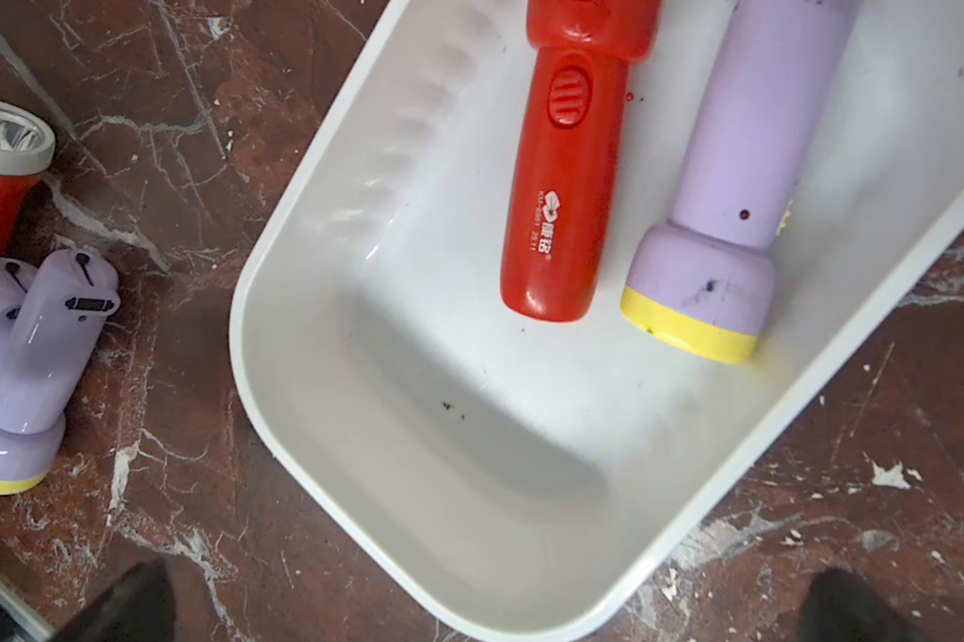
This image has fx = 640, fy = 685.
In the left-right direction, the shallow white tub at pixel 517,456 is displaced from the claw by 1.4 centimeters to the right.
Compared with the jaws, the lavender flashlight at pixel 699,276 is off to the right.
Moving straight along its axis, the tool tip reaches the level of the lavender flashlight at pixel 699,276 after 11.0 centimeters.
